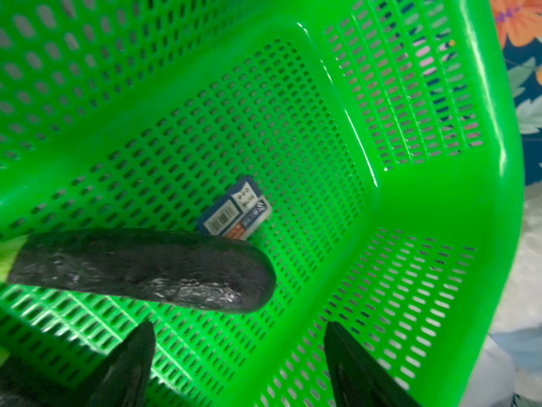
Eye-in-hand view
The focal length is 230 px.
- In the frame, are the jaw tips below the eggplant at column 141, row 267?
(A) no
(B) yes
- (B) yes
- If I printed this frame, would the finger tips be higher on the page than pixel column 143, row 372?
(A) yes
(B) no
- (A) yes
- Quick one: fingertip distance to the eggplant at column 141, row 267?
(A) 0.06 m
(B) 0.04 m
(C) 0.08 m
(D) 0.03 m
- (A) 0.06 m
